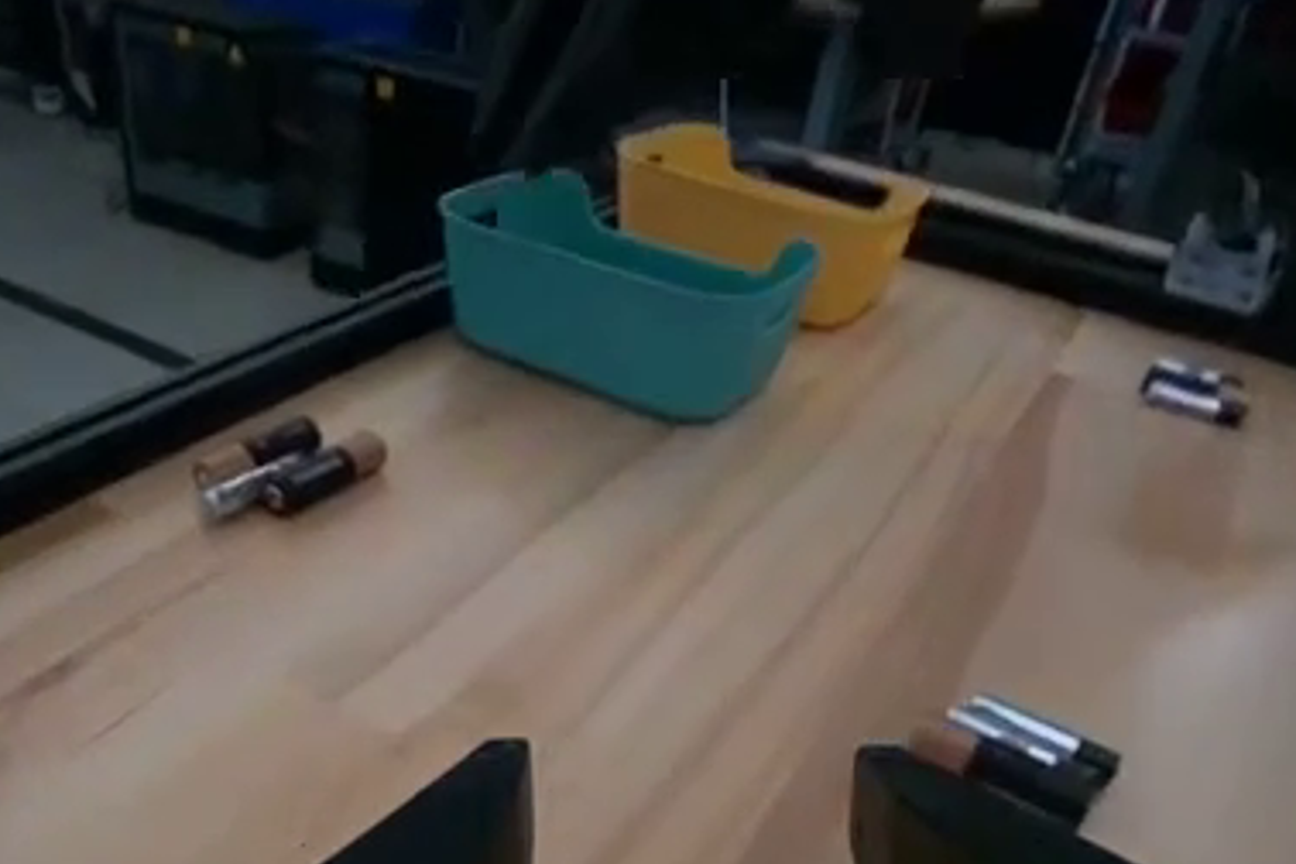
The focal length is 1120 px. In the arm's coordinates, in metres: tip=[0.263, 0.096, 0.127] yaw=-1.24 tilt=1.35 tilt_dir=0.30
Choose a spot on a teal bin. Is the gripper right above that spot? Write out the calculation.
Teal bin: at (642, 324)
Where the gripper would land: below the image
Gap right in the image ≈ 0.019 m
Gap up in the image ≈ 0.352 m
Image right, in the arm's axes = (cos(yaw), sin(yaw)) = (cos(-1.24), sin(-1.24)) = (0.325, -0.946)
Image up, in the arm's axes = (-sin(yaw), cos(yaw)) = (0.946, 0.325)
Move = gap right × image right + gap up × image up = 0.019 × (0.325, -0.946) + 0.352 × (0.946, 0.325) = (0.339, 0.096) m
Goal = tip + move = (0.263, 0.096) + (0.339, 0.096) = (0.602, 0.192) m
Distance to move = √(0.339² + 0.096²) = 0.352 m
Lined up (within 0.02 m)? 0.352 ≥ 0.02, so no
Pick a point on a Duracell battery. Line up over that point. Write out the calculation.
Duracell battery: at (330, 468)
Where the gripper would land: below the image
Gap right in the image ≈ -0.087 m
Gap up in the image ≈ 0.266 m
Image right, in the arm's axes = (cos(yaw), sin(yaw)) = (cos(-1.24), sin(-1.24)) = (0.325, -0.946)
Image up, in the arm's axes = (-sin(yaw), cos(yaw)) = (0.946, 0.325)
Move = gap right × image right + gap up × image up = -0.087 × (0.325, -0.946) + 0.266 × (0.946, 0.325) = (0.223, 0.169) m
Goal = tip + move = (0.263, 0.096) + (0.223, 0.169) = (0.486, 0.265) m
Distance to move = √(0.223² + 0.169²) = 0.280 m
Lined up before the move (within 0.02 m)? 0.280 ≥ 0.02, so no
